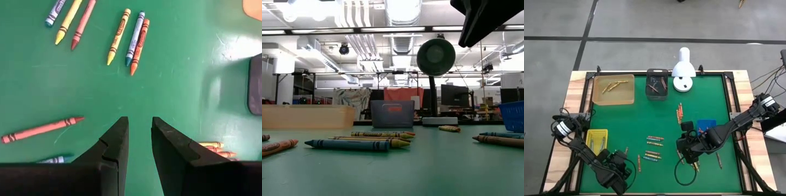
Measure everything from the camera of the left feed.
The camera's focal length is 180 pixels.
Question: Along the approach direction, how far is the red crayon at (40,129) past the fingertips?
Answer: 8.0 centimetres

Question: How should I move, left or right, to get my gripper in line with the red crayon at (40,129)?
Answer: Left

